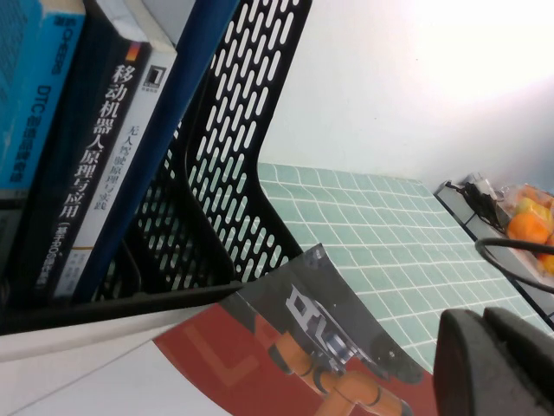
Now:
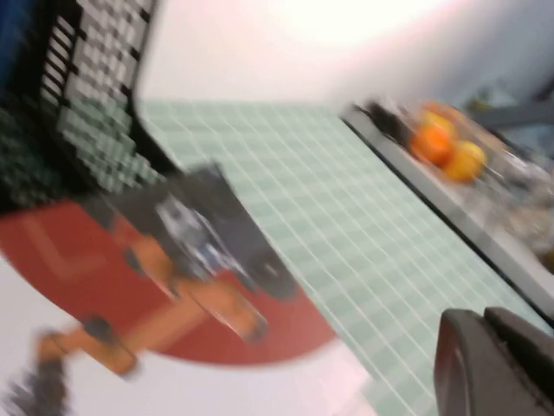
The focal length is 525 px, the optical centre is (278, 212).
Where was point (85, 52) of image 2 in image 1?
[217, 119]
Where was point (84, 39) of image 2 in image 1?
[218, 108]
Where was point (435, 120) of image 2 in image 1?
[534, 206]
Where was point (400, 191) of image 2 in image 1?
[494, 277]
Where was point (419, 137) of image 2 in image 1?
[517, 223]
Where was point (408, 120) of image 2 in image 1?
[504, 204]
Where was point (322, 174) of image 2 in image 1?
[415, 251]
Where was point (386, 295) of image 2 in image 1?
hidden
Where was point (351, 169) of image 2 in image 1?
[445, 248]
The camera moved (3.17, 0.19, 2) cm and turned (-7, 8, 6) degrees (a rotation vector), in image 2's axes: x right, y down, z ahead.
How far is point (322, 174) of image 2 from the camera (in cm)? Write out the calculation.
Same point in image 1: (415, 251)
Lens distortion: small
Corrected for the turn = (415, 251) rotated by (7, -8, -6) degrees = (339, 176)
Disparity in x = 339 - 322 = 17 px
Pixels from centre = 339 - 278 = 61 px
Depth = (focal length * move right - pixels from centre * move ahead) / disparity = (525 * 3.17 - 61 * 2) / 17 = (1664.25 - 122) / 17 = 1542.25 / 17 = 90.7 cm
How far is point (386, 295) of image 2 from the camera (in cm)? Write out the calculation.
Same point in image 1: hidden, so can't triangulate
Estimated depth ≈ 73.8 cm
